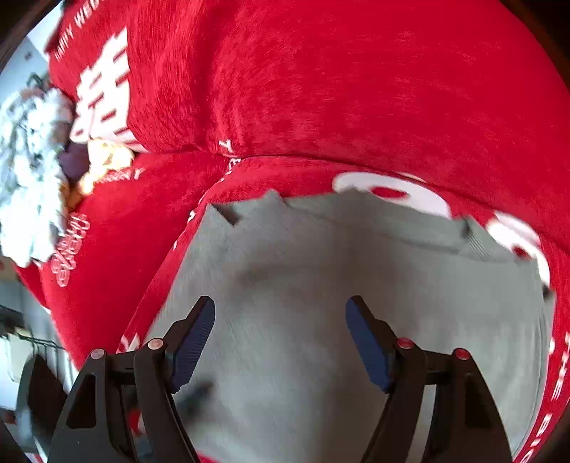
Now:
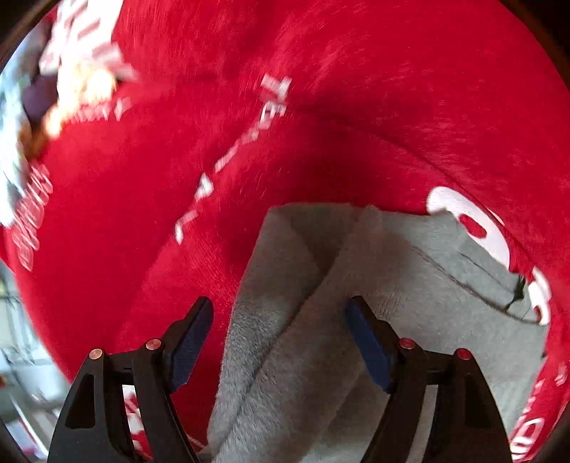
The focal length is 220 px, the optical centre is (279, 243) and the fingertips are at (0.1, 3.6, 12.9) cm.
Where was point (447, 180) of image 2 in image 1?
[350, 166]
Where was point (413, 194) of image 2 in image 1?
[319, 184]
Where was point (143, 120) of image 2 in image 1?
[152, 179]
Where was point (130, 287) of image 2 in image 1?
[139, 292]
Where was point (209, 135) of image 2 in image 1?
[195, 185]
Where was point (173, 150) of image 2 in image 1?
[172, 198]
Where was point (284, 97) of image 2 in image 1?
[232, 151]
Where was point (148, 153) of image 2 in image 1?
[156, 200]
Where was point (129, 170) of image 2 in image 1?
[144, 211]
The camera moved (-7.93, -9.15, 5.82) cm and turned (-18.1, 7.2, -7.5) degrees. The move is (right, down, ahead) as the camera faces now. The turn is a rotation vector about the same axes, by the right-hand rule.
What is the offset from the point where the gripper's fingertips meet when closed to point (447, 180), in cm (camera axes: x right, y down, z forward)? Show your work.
In image 1: (350, 166)
Lens distortion: too large to triangulate
Estimated depth ≈ 14.5 cm
Right of the camera ≈ 14.7 cm
Down from the camera ≈ -5.5 cm
Offset = (right, down, depth) - fingertips = (14.7, -5.5, 14.5) - (0.1, 3.6, 12.9) = (14.6, -9.1, 1.6) cm
Would closing now pinch that exact spot? no
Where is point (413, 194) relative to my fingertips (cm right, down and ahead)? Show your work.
In image 1: (319, 184)
Lens distortion: too large to triangulate
Estimated depth ≈ 15.1 cm
Right of the camera ≈ 10.9 cm
Down from the camera ≈ -3.9 cm
Offset = (right, down, depth) - fingertips = (10.9, -3.9, 15.1) - (0.1, 3.6, 12.9) = (10.8, -7.5, 2.2) cm
Would closing now pinch that exact spot? no
